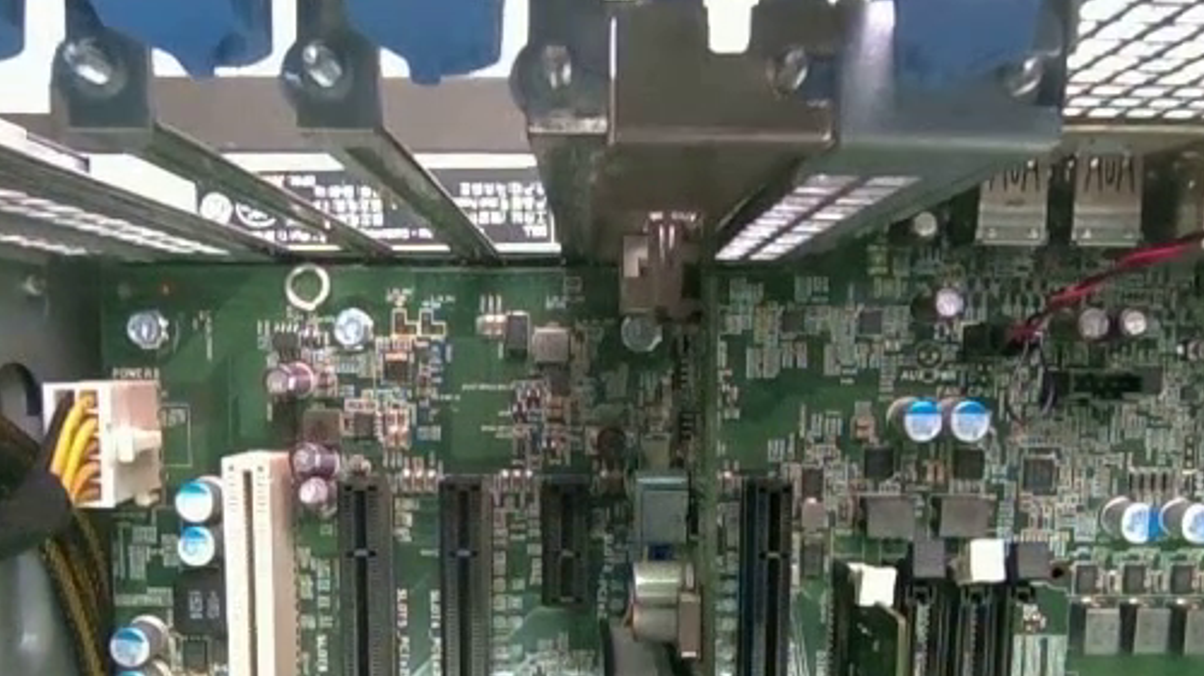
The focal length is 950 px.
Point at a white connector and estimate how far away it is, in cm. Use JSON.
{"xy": [258, 496], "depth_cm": 18.3}
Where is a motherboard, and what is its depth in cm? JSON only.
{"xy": [976, 576], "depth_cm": 17.9}
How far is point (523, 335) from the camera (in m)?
0.19
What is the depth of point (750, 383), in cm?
19.4
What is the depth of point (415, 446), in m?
0.20
